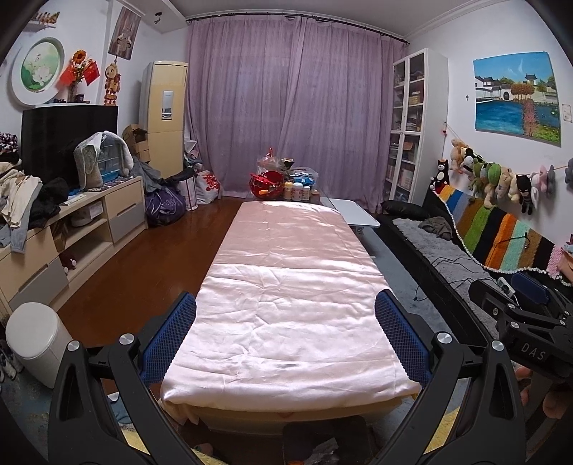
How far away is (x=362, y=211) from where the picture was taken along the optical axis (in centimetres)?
168.4

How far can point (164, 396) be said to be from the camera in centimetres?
25.1

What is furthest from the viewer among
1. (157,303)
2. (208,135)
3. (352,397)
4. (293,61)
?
(208,135)

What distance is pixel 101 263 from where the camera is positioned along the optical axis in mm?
1103

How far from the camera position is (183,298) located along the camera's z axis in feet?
0.322

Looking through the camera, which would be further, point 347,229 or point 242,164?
point 242,164

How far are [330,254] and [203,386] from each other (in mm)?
575

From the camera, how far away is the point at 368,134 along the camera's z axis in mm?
2361

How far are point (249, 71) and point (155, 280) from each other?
2.366 metres

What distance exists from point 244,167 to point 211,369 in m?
2.480

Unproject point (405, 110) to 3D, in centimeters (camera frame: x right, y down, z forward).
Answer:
(131.8, -133.3, 192.6)

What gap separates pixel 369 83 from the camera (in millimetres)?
2110

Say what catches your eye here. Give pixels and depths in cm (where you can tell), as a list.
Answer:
- white lidded bin (36, 339)
- cluttered TV cabinet (89, 222)
- red basket (266, 184): 128.3 cm
- pink satin cloth (286, 286): 58.1 cm

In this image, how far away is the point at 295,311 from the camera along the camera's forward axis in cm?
49.4

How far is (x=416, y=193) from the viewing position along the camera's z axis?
6.288 feet

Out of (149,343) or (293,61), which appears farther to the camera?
(293,61)

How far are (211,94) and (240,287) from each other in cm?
248.7

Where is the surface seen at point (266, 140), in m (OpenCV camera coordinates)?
(-0.234, -1.049, 2.408)
